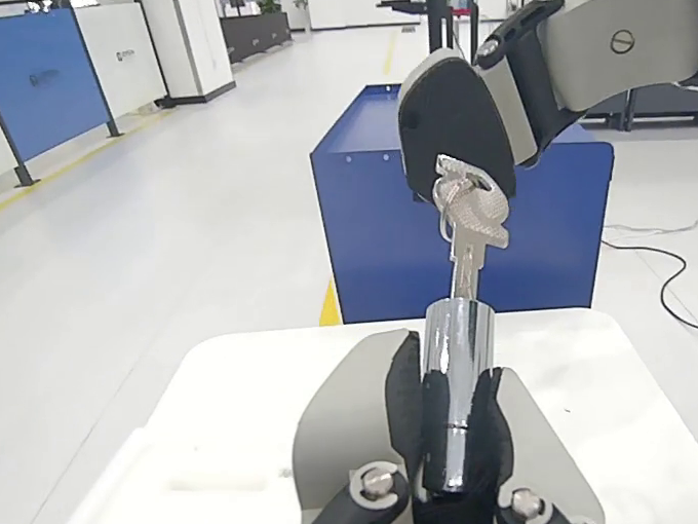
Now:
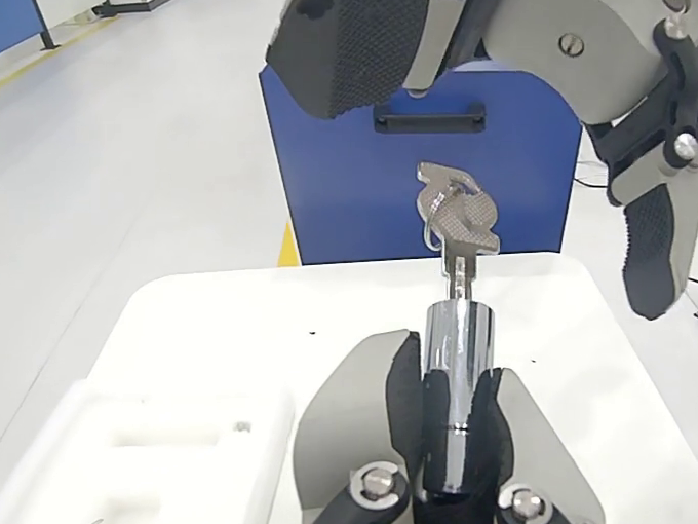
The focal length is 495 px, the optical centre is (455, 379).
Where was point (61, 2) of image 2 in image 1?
[126, 95]
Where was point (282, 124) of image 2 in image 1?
[329, 197]
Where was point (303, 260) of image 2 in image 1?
[344, 319]
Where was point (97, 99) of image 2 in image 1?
[156, 180]
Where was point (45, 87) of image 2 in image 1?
[109, 170]
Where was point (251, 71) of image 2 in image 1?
[300, 154]
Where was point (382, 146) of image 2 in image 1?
[420, 214]
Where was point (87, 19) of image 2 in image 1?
[149, 110]
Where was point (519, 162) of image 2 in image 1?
[549, 225]
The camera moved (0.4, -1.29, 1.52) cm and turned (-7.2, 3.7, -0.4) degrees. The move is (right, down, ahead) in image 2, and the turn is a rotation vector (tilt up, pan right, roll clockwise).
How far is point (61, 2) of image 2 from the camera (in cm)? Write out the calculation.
Match in image 1: (126, 95)
Lens distortion: too large to triangulate
Depth ~ 405.1 cm
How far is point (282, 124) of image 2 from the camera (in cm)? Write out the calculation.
Match in image 1: (329, 197)
Lens distortion: small
Without the rotation = (329, 197) rotated by (7.2, -3.7, 0.4) degrees = (287, 117)
Shift in y = 117 - 124 = -7 px, too small to triangulate
Depth ~ 61.3 cm
